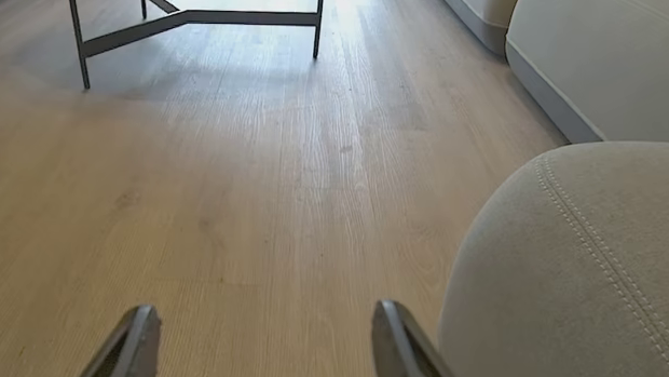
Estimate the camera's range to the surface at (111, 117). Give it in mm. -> 1206 millimeters.
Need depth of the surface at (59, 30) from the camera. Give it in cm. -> 170.2 centimeters.
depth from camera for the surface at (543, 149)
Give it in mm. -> 1224 millimeters.
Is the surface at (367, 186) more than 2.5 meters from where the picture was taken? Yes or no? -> No.
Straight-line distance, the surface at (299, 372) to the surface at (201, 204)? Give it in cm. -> 40.9 centimeters.
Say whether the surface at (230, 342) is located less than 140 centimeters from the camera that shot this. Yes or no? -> Yes.
